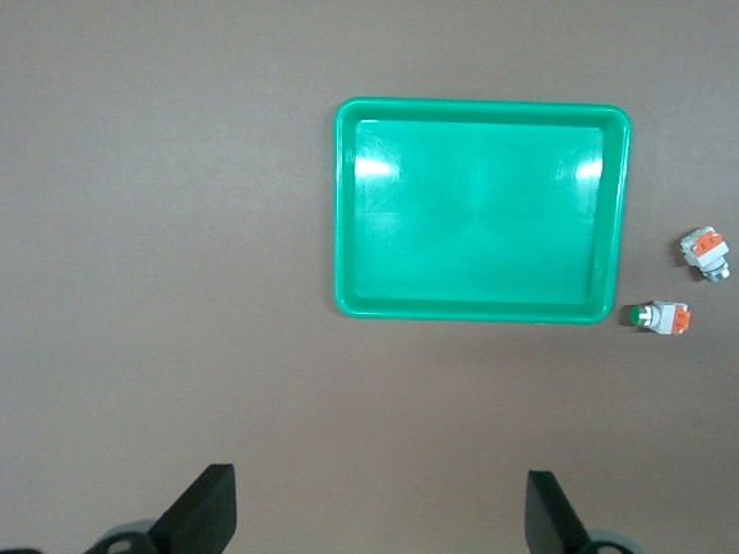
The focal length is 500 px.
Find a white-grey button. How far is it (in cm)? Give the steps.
Pixel: (659, 318)
Edges: (629, 318), (689, 318)
Apparent span = 689 − 629 = 60 px
Physical span ≈ 7.0 cm
Depth = focal length × physical span / apparent span = 500 × 7.0 / 60 = 58.3 cm
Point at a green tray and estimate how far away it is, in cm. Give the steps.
Pixel: (483, 211)
Edges: (335, 206), (622, 215)
Apparent span = √((622 − 335)² + (215 − 206)²) = 287 px
Physical span ≈ 33.6 cm
Depth = focal length × physical span / apparent span = 500 × 33.6 / 287 = 58.5 cm
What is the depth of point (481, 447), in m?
0.67
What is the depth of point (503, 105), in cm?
55.2
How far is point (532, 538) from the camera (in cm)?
14.0
